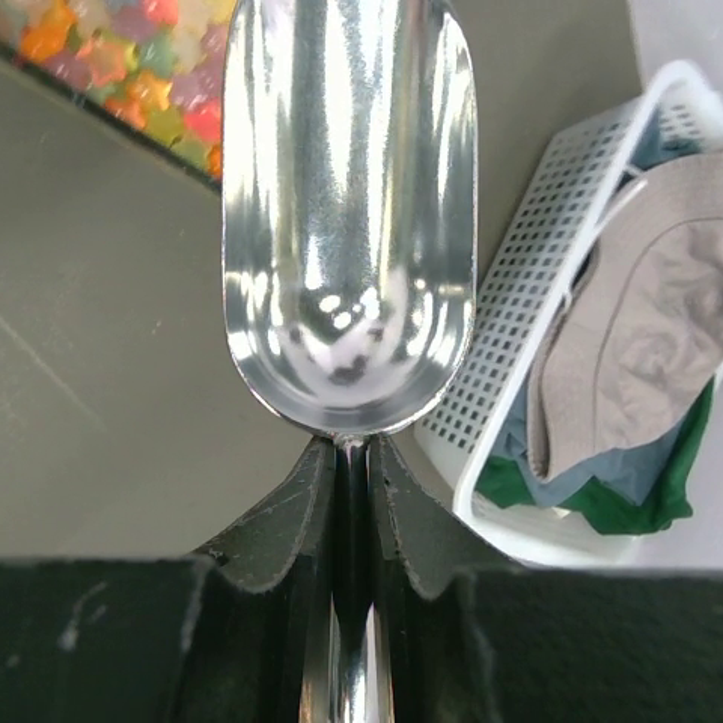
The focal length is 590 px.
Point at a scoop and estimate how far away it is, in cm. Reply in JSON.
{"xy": [351, 119], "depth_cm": 9.9}
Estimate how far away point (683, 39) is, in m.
0.477
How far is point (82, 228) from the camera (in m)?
0.304
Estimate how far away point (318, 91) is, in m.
0.098
